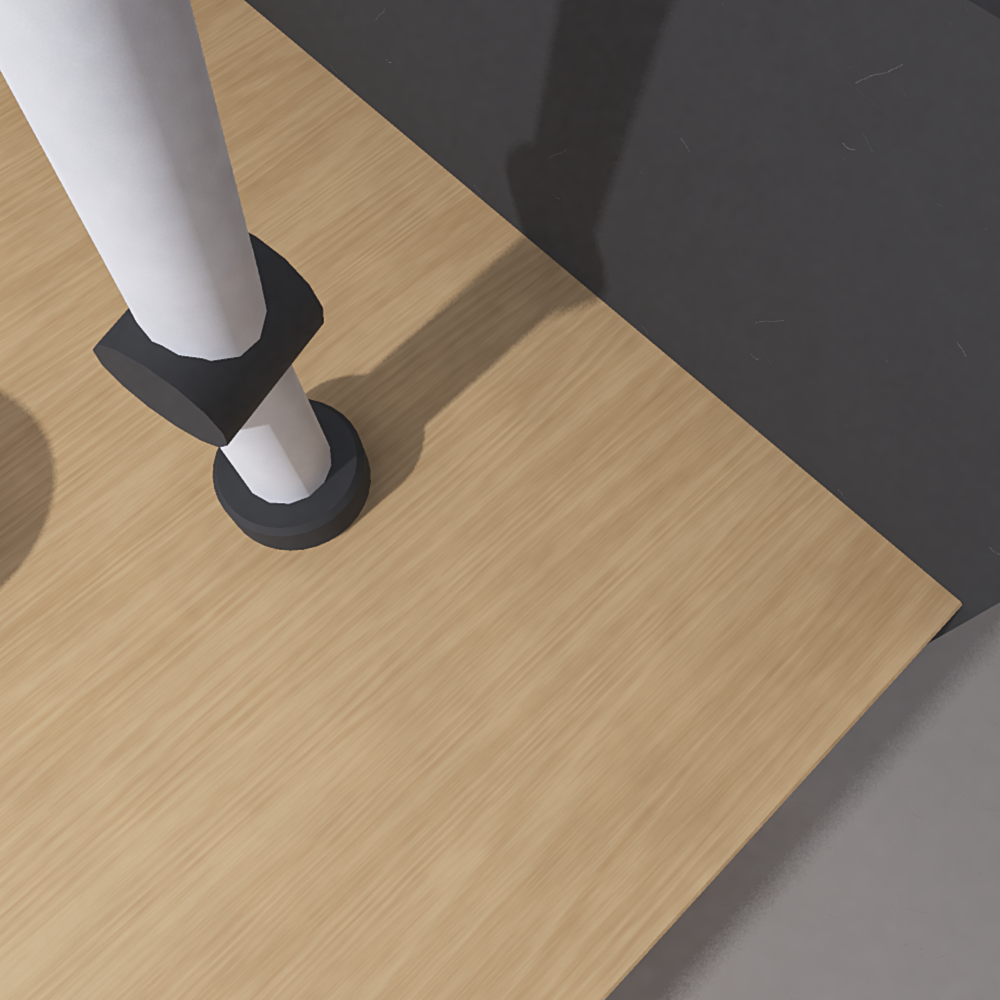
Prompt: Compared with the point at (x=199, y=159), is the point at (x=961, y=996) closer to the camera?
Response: No

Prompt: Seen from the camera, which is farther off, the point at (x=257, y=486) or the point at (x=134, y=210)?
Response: The point at (x=257, y=486)

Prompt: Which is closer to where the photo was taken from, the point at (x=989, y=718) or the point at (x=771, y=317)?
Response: The point at (x=771, y=317)

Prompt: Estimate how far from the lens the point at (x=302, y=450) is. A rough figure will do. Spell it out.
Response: Fifty-two centimetres

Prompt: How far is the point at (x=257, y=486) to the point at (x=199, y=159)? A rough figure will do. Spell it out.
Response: Twenty-seven centimetres

